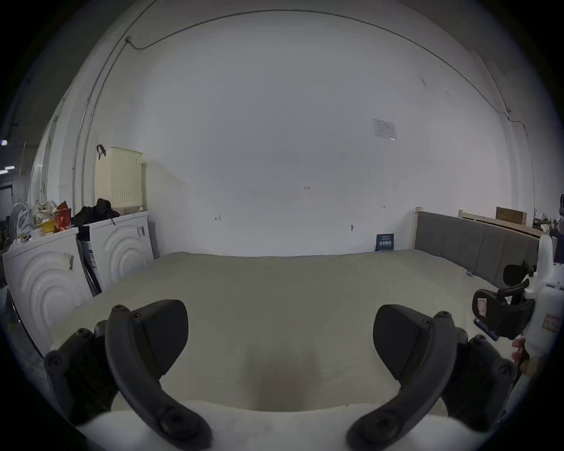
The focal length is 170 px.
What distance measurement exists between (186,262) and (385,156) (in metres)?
1.645

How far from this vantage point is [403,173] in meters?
1.087

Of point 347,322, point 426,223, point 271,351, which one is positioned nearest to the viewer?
point 271,351

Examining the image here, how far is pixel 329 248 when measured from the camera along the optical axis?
1.180 m

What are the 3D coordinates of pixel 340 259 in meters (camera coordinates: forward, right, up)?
(1.024, 0.372, -0.216)

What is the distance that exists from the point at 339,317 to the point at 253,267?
0.586 m

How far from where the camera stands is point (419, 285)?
0.576 meters

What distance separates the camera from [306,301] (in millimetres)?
603

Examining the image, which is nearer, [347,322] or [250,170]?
[347,322]

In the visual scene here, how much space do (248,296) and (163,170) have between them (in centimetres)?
119.1

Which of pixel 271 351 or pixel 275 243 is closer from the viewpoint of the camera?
pixel 271 351

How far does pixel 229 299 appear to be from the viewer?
0.619 m

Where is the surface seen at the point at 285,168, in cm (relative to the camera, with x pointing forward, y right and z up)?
(108.9, 2.0, 38.9)

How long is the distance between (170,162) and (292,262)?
3.942 feet

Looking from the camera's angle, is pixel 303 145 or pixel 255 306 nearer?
pixel 255 306

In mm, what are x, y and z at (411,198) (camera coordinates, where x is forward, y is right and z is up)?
(1118, 1090, 233)

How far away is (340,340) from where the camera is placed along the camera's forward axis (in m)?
0.390

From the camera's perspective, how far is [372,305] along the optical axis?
1.733 feet

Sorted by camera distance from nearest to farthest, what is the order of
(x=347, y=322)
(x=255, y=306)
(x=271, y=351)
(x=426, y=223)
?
(x=271, y=351)
(x=347, y=322)
(x=255, y=306)
(x=426, y=223)

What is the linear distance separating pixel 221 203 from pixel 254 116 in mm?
681

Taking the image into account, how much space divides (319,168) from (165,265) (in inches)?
48.22

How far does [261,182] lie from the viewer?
1.105 meters

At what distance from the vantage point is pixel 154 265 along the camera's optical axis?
2.887 feet
